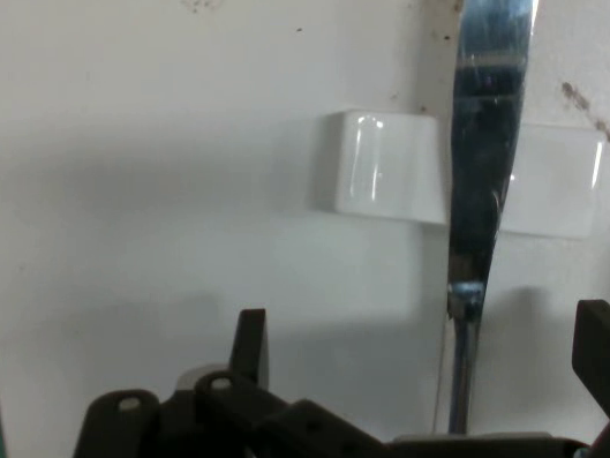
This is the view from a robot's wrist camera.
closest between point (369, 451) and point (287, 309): point (369, 451)
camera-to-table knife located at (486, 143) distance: 0.20 meters
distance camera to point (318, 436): 0.11 meters
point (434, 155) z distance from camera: 0.20 meters
